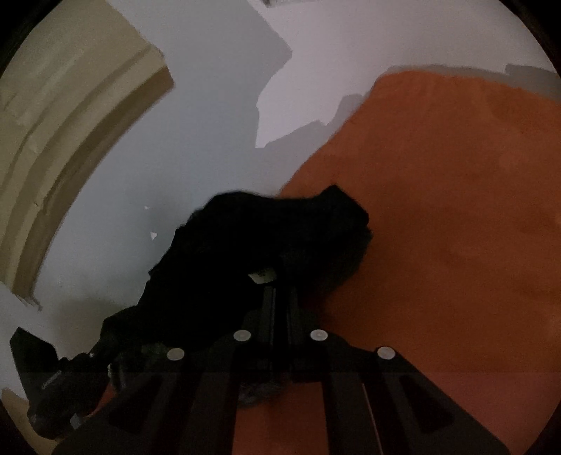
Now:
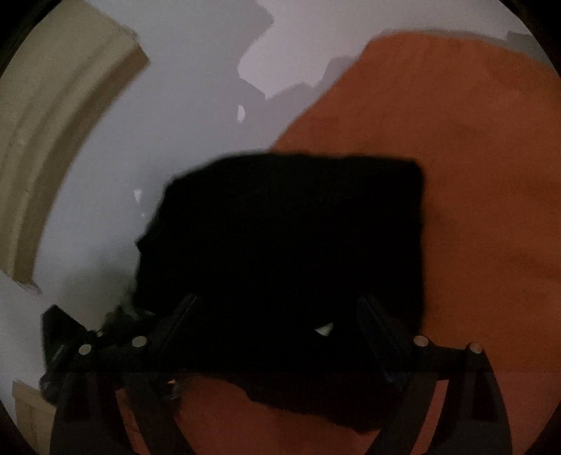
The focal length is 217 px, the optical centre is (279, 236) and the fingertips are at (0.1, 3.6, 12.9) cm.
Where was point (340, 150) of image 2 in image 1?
[349, 191]
